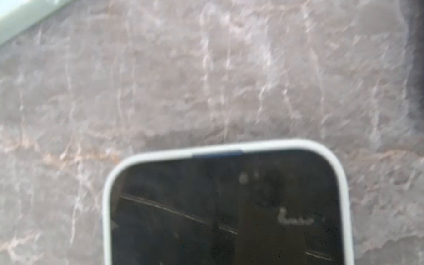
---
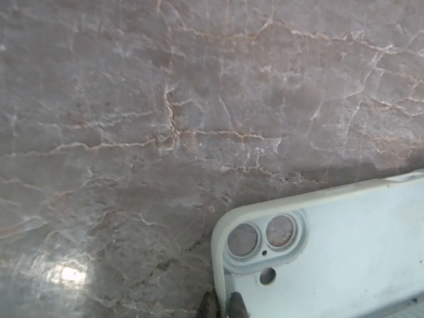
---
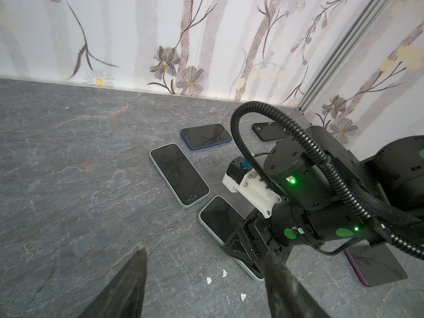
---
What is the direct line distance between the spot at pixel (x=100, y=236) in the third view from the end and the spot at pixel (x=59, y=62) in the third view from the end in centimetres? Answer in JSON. {"value_cm": 6.1}
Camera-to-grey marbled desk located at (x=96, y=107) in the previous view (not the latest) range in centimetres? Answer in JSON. {"value_cm": 8.2}
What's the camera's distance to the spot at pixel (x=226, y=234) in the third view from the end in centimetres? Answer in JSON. {"value_cm": 9.0}
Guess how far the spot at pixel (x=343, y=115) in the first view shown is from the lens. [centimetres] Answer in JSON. {"value_cm": 10.0}
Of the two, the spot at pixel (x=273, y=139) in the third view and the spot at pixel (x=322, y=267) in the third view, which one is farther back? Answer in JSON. {"value": "spot at pixel (x=273, y=139) in the third view"}
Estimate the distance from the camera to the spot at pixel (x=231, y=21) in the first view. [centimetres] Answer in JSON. {"value_cm": 11.1}
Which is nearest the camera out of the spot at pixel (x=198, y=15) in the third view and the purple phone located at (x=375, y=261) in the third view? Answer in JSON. {"value": "purple phone located at (x=375, y=261) in the third view"}
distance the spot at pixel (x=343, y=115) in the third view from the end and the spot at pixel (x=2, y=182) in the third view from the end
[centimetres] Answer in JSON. {"value_cm": 12.2}
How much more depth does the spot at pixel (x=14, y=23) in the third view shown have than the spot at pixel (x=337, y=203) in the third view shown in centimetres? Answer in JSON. {"value_cm": 20.6}
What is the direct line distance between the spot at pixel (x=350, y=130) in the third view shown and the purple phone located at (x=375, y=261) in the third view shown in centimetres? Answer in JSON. {"value_cm": 51.3}
